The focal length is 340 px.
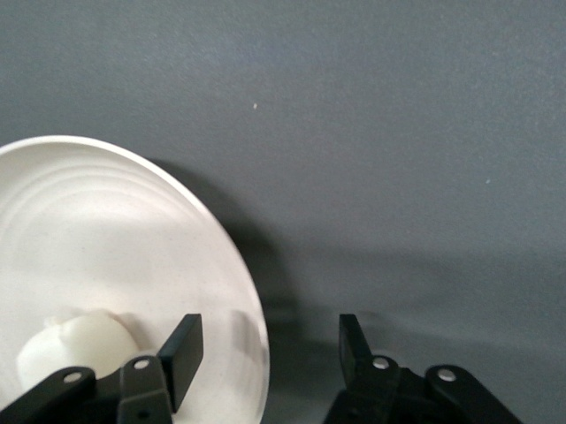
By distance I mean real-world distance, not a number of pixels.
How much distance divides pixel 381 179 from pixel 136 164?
11.4 cm

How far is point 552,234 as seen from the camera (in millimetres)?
149

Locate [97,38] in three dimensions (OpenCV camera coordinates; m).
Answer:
(-0.098, -0.092, 0.177)

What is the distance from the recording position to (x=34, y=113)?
19.2 cm

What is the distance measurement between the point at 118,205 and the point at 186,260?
0.155ft

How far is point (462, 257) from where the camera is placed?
0.519 ft

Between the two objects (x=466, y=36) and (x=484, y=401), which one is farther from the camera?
(x=466, y=36)

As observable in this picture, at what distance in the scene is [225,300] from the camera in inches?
6.85

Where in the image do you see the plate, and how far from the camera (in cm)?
(116, 230), 18.5 cm

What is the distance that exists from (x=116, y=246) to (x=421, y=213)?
160mm

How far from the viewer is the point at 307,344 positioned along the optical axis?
0.180m

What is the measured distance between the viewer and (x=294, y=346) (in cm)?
18.2

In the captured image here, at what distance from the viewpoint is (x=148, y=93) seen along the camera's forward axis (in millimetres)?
176

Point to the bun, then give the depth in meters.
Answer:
(76, 349), 0.192 meters

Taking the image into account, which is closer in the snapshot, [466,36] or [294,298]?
[466,36]

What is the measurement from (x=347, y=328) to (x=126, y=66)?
16.8 cm

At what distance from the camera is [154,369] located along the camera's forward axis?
0.112 meters

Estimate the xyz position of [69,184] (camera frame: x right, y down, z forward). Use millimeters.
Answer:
(-115, -16, 181)

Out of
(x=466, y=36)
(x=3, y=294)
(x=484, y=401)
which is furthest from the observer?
(x=3, y=294)
